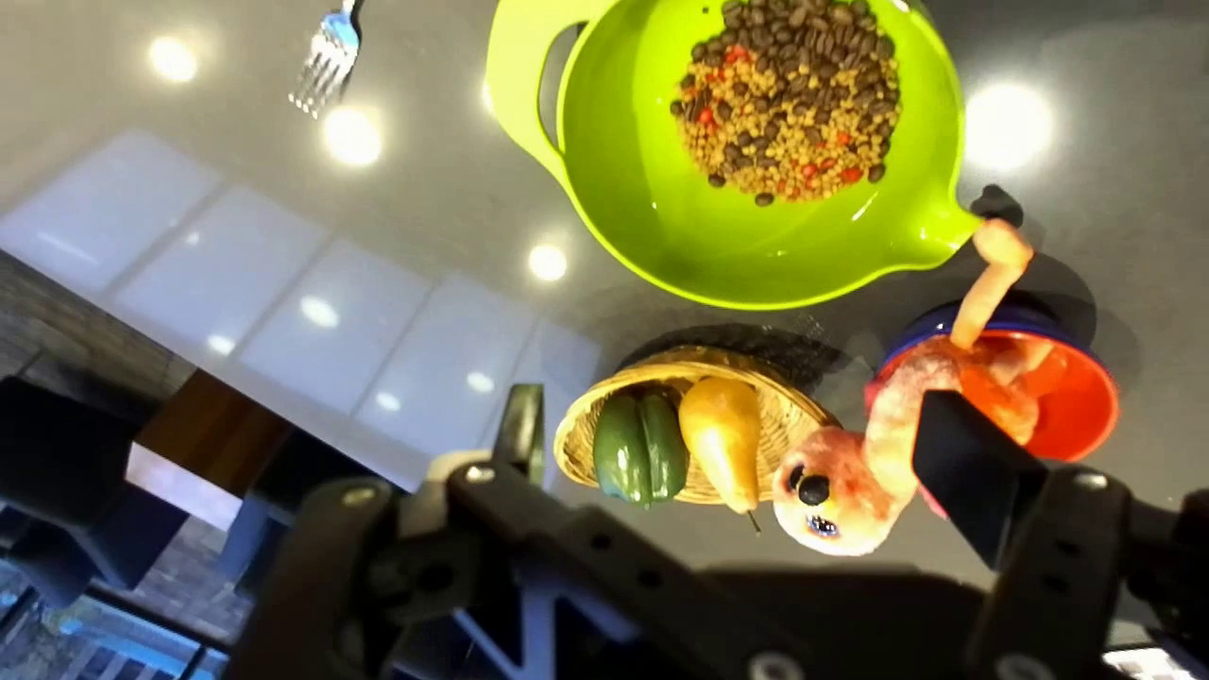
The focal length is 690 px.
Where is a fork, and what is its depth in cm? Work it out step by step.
Pixel: (337, 41)
Opposite edges: (309, 48), (352, 66)
Size in the image = sqrt((352 - 309)^2 + (66 - 48)^2) = 47 px
True size ≈ 3.0 cm
Distance = focal length * true size / size in the image = 690 * 3.0 / 47 = 44.0 cm
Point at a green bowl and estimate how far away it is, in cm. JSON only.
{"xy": [740, 256], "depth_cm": 43.7}
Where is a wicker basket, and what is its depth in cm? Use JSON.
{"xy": [677, 366], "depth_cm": 51.4}
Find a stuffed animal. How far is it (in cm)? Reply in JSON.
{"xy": [845, 483], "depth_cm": 42.5}
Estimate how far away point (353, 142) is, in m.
0.50
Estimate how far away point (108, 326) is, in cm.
259.6
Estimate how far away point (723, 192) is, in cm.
43.2
